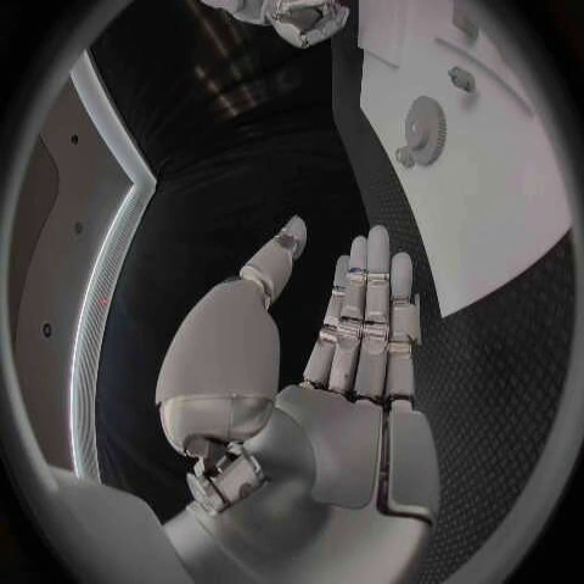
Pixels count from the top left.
the point at (x=250, y=196) distance from viewpoint	95 centimetres
the point at (x=323, y=208) vs the point at (x=247, y=174) nearer camera	The point at (x=323, y=208)
more remote of the point at (x=408, y=201) and the point at (x=223, y=180)	The point at (x=223, y=180)
the point at (x=408, y=201) / the point at (x=235, y=140) distance	159 centimetres
the point at (x=235, y=140) depth estimate	121 centimetres
estimated depth of the point at (x=315, y=202)	86 centimetres
